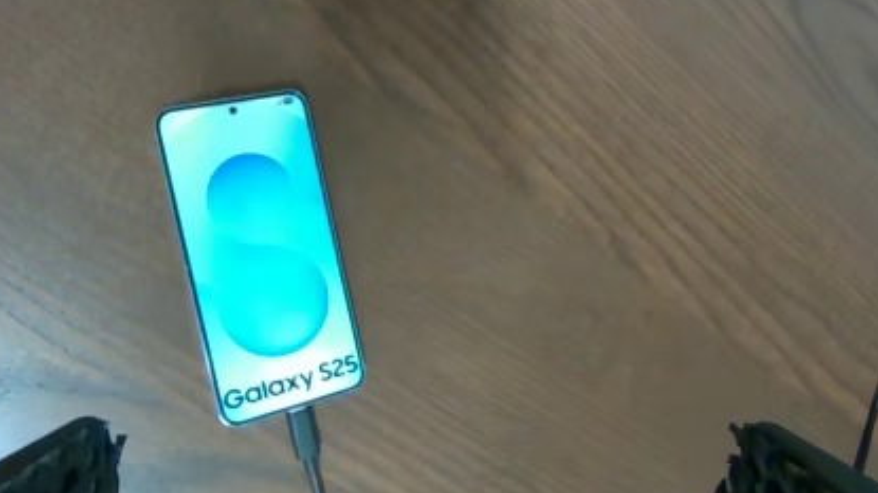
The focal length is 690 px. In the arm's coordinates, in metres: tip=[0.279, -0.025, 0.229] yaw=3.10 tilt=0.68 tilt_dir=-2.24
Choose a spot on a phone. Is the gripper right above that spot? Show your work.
Phone: at (235, 142)
Spot straight below the gripper: (194, 328)
Error right in the picture ≈ 0.014 m
Error up in the picture ≈ 0.084 m
Picture right, in the arm's axes = (cos(yaw), sin(yaw)) = (cos(3.10), sin(3.10)) = (-0.999, 0.042)
Picture up, in the arm's axes = (-sin(yaw), cos(yaw)) = (-0.042, -0.999)
Move = error right * picture right + error up * picture up = 0.014 * (-0.999, 0.042) + 0.084 * (-0.042, -0.999) = (-0.018, -0.083) m
Target = tip + move = (0.279, -0.025) + (-0.018, -0.083) = (0.261, -0.108) m
Length of the move = sqrt((-0.018)^2 + (-0.083)^2) = 0.085 m
Lined up (within 0.02 m)? 0.085 >= 0.02, so no
